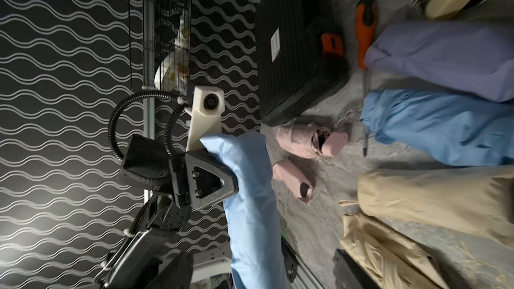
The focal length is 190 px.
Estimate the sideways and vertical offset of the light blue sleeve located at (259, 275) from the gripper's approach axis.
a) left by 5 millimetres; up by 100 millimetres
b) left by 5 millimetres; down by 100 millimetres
b

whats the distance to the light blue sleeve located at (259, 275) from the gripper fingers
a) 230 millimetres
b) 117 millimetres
b

